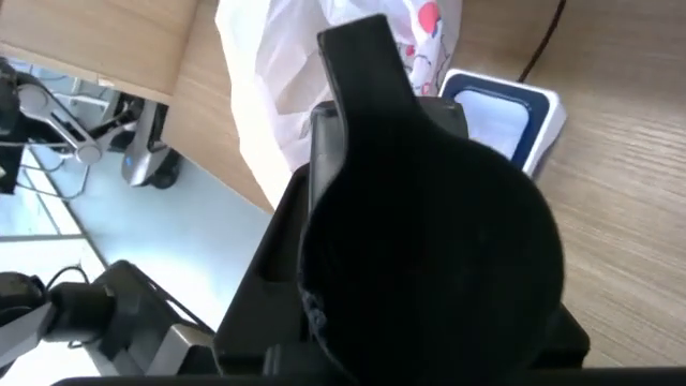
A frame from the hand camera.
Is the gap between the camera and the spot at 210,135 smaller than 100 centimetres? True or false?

True

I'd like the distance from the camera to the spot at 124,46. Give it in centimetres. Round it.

60 centimetres

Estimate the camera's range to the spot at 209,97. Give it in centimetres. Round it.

60 centimetres

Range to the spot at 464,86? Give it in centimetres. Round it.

30 centimetres

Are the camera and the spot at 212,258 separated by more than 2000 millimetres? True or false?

False

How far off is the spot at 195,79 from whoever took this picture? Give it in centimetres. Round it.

63 centimetres

